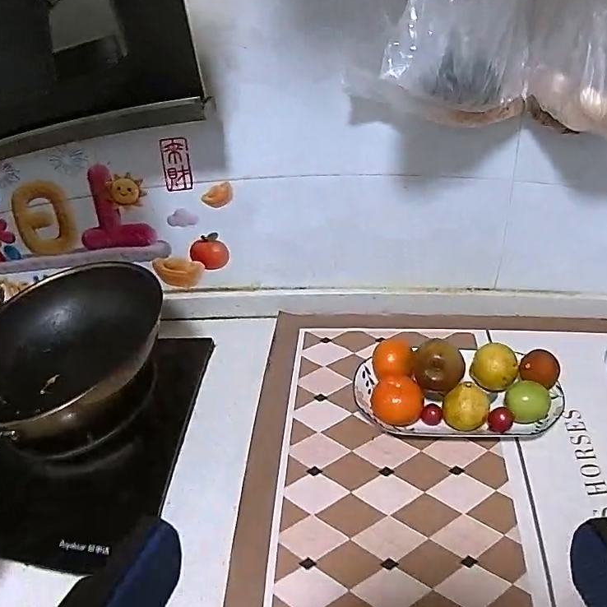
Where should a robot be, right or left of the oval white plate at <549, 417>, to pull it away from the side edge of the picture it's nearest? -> Left
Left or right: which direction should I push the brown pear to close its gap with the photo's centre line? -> Left
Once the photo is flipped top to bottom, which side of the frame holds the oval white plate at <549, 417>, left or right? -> Right
